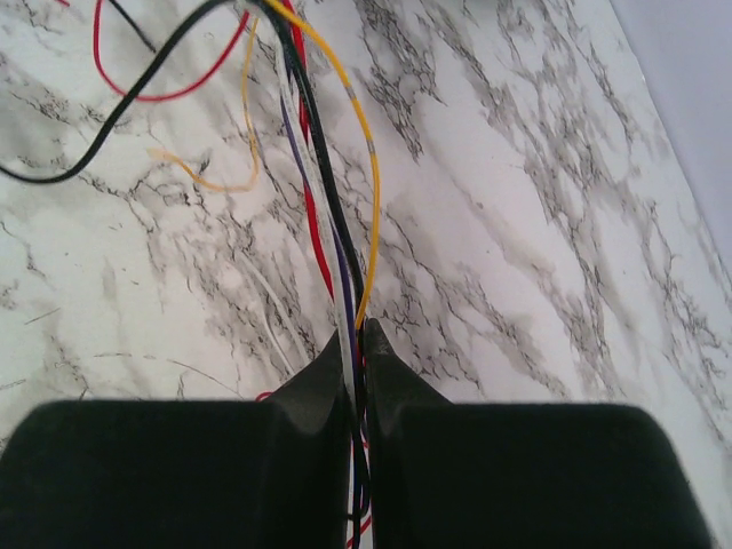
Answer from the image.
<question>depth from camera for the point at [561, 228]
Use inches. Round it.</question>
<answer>14</answer>
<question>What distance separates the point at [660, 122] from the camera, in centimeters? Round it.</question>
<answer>45</answer>
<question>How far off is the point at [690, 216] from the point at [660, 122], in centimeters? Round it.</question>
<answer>10</answer>
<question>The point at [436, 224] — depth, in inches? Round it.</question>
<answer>12</answer>
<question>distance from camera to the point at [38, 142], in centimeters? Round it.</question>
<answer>20</answer>
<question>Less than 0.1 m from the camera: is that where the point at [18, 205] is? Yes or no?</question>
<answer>No</answer>
